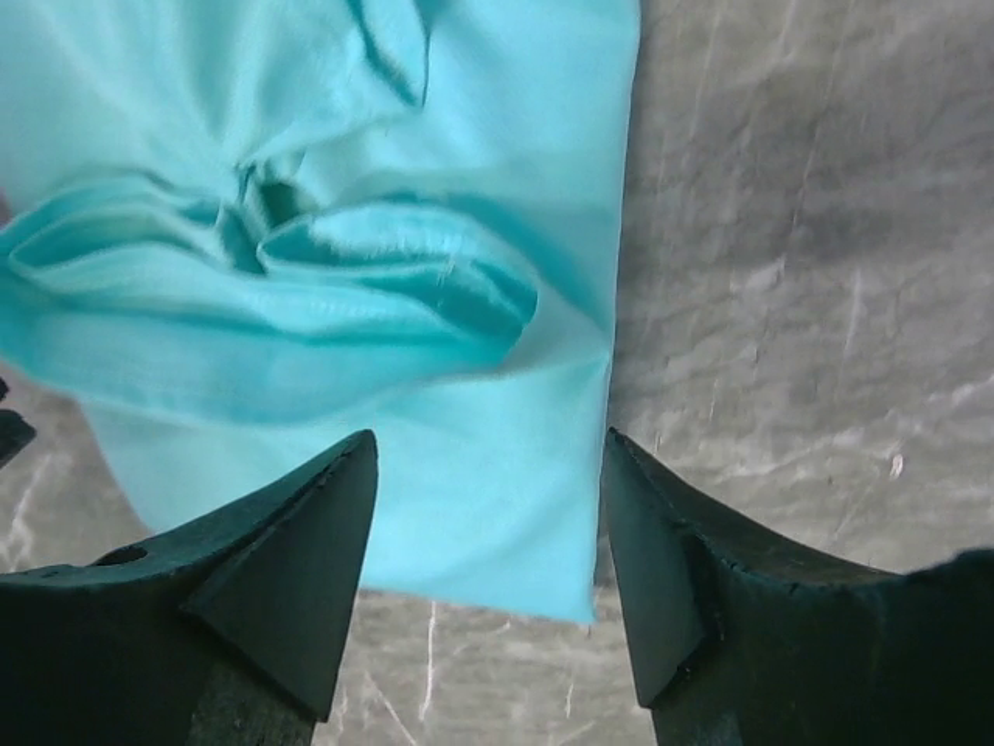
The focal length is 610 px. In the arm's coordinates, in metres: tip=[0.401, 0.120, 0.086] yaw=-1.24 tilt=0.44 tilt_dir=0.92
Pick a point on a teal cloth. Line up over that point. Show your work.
Teal cloth: at (312, 221)
Spot straight below the gripper: (524, 371)
Offset right in the picture ≈ -0.068 m
Offset up in the picture ≈ 0.038 m
Picture right, in the arm's axes = (cos(yaw), sin(yaw)) = (cos(-1.24), sin(-1.24)) = (0.325, -0.946)
Picture up, in the arm's axes = (-sin(yaw), cos(yaw)) = (0.946, 0.325)
Move = offset right * picture right + offset up * picture up = -0.068 * (0.325, -0.946) + 0.038 * (0.946, 0.325) = (0.014, 0.077) m
Target = tip + move = (0.401, 0.120) + (0.014, 0.077) = (0.415, 0.197) m
Distance to move = sqrt(0.014^2 + 0.077^2) = 0.078 m
Lined up already (within 0.02 m)? 0.078 >= 0.02, so no
